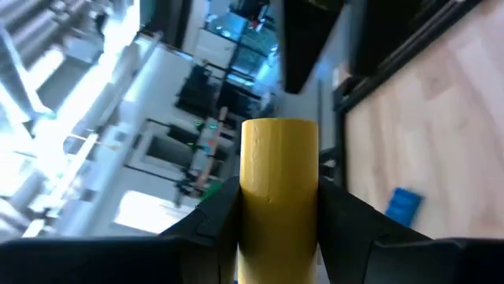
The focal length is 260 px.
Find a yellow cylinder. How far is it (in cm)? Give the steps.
Location: (279, 162)
Edge pixels: (243, 200), (316, 202)
Apparent size = √((316 - 243)² + (202 - 200)²) = 73 px
Actual size ≈ 2.5 cm
Depth = focal length · actual size / apparent size = 260 · 2.5 / 73 = 8.9 cm
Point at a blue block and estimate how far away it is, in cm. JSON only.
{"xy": [406, 200], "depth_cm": 33.8}
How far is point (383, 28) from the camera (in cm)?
8.7
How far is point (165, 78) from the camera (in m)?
4.895
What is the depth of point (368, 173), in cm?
45.3
